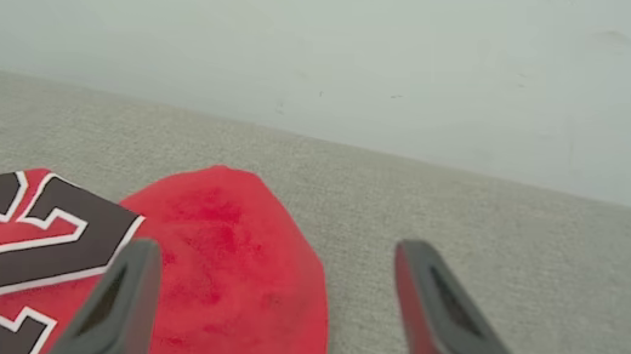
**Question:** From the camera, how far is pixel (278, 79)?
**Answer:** 59.0 cm

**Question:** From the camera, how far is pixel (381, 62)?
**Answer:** 56.3 cm

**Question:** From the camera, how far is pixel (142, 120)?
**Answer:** 41.7 cm

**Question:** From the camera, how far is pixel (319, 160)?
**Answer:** 40.0 cm

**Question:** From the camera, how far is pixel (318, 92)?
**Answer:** 58.9 cm

